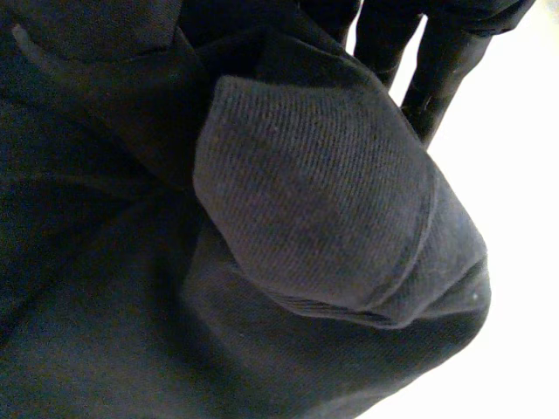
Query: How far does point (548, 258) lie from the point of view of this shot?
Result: 682 millimeters
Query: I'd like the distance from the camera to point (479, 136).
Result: 718 millimeters
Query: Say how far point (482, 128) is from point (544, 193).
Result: 195 millimeters
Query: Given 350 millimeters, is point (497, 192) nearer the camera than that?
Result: no
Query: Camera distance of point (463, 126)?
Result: 712 millimeters
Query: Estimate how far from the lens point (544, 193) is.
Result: 733 millimeters
